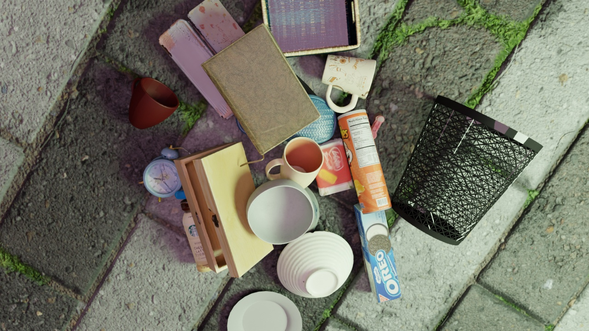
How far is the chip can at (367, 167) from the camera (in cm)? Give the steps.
Edges: (351, 110), (377, 211)
Physical size across the line of sight ≈ 21.8 cm
Apparent size = √((377 - 351)² + (211 - 110)²) = 104 px
Focal length ≈ 420 px
Distance from the camera = focal length · physical size / apparent size = 420 · 21.8 / 104 = 88.0 cm
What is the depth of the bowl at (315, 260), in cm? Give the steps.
Edges: (276, 264), (353, 264)
Physical size across the line of sight ≈ 16.7 cm
Apparent size = 353 - 276 = 77 px
Distance from the camera = focal length · physical size / apparent size = 420 · 16.7 / 77 = 91.1 cm
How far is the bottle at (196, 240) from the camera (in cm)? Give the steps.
Edges: (180, 202), (204, 272)
Physical size across the line of sight ≈ 16.2 cm
Apparent size = √((204 - 180)² + (272 - 202)²) = 74 px
Distance from the camera = focal length · physical size / apparent size = 420 · 16.2 / 74 = 91.9 cm
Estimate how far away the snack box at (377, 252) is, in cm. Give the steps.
Edges: (358, 204), (378, 302)
Physical size across the line of sight ≈ 22.6 cm
Apparent size = √((378 - 358)² + (302 - 204)²) = 100 px
Distance from the camera = focal length · physical size / apparent size = 420 · 22.6 / 100 = 94.9 cm
